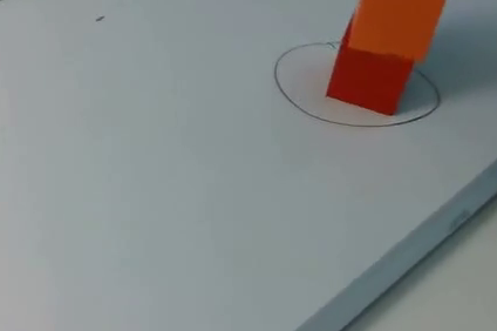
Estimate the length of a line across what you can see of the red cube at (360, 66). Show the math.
Physical span ≈ 5.0 cm
Opposite edges: (336, 57), (405, 84)
Span in the image = √((405 − 336)² + (84 − 57)²) = 74 px
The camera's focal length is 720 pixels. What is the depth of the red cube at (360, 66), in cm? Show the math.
Depth = focal length × physical span ÷ span in the image = 720 × 5.0 ÷ 74 = 48.6 cm
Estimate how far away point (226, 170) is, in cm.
48.4
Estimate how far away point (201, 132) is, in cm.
50.4
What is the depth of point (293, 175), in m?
0.48
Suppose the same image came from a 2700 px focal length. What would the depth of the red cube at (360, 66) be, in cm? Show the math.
Depth = focal length × physical span ÷ span in the image = 2700 × 5.0 ÷ 74 = 182.4 cm
